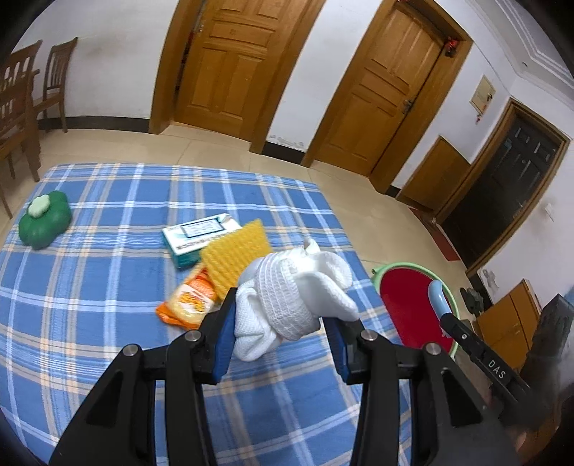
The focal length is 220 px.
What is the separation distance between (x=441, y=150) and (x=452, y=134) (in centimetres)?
23.4

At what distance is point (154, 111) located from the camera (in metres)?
1.319

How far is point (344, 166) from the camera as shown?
2.167m

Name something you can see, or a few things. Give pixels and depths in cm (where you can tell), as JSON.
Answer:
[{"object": "blue plaid desk", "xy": [90, 287]}, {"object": "white knit cloth", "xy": [292, 287], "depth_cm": 8.9}]

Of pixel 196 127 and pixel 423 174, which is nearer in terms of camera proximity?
pixel 196 127

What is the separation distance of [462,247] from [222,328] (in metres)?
2.901

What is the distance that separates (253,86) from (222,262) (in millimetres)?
1822

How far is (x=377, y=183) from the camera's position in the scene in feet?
7.116

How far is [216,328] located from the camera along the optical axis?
80 mm

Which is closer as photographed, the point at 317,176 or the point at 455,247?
the point at 317,176

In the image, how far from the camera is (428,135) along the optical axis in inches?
64.95

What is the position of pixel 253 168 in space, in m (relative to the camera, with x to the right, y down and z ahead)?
(-0.225, -0.503, 1.547)

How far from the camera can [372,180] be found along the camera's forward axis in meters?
2.236

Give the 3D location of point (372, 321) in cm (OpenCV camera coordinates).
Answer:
(11.6, 11.2, 26.0)

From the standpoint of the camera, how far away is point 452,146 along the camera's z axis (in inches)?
66.01

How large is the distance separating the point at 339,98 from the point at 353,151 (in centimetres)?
72.1

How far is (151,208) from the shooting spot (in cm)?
26.1

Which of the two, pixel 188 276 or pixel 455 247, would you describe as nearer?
pixel 188 276
